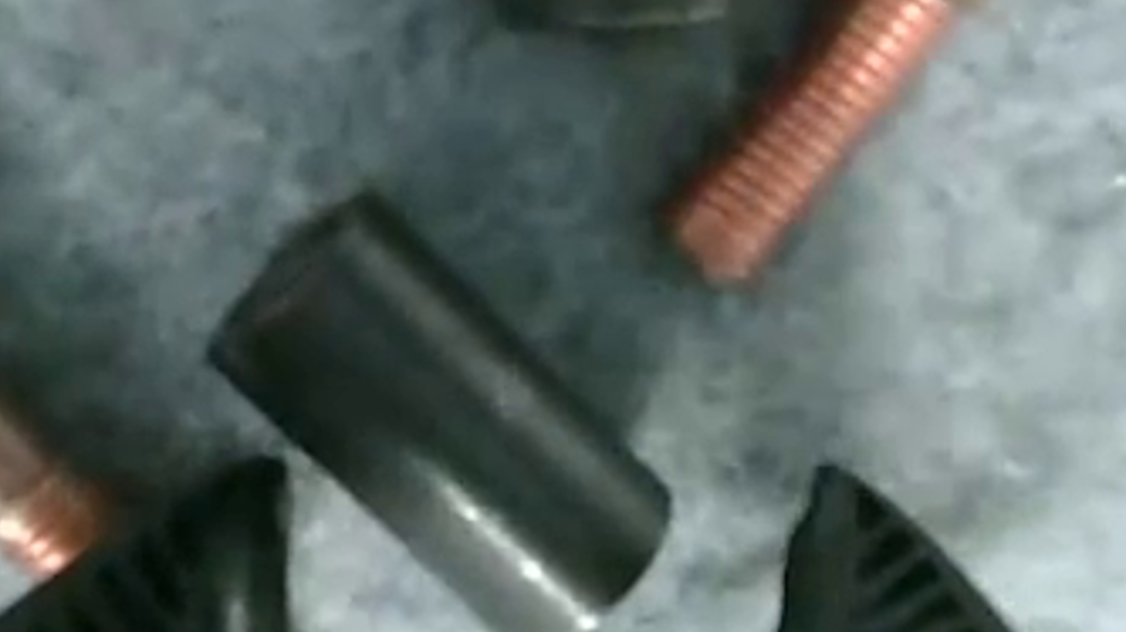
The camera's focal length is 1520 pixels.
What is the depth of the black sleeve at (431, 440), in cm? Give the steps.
Actual size: about 1.6 cm
Opposite edges: (365, 508), (525, 347)
Apparent size = sqrt((525 - 365)^2 + (508 - 347)^2) = 227 px
Distance = focal length * actual size / apparent size = 1520 * 1.6 / 227 = 10.7 cm
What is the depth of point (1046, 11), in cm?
12.1
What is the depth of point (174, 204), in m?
0.118
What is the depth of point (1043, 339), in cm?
12.5
